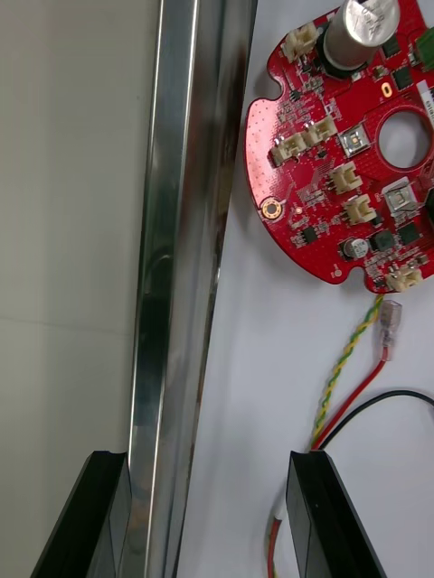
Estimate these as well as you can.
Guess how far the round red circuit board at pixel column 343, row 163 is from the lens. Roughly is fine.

It's about 0.11 meters away.

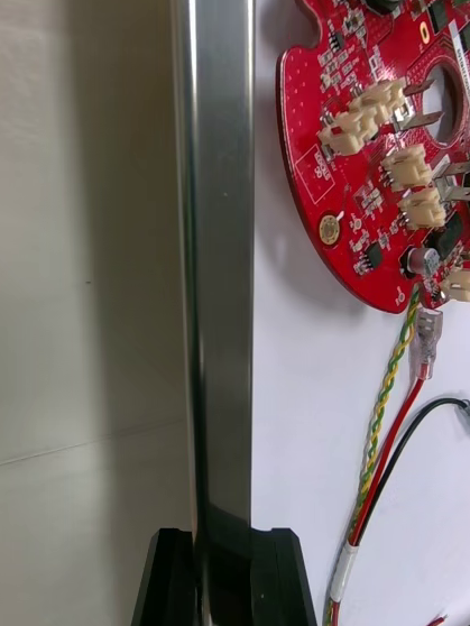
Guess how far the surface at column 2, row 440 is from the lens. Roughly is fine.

It's about 0.11 meters away.

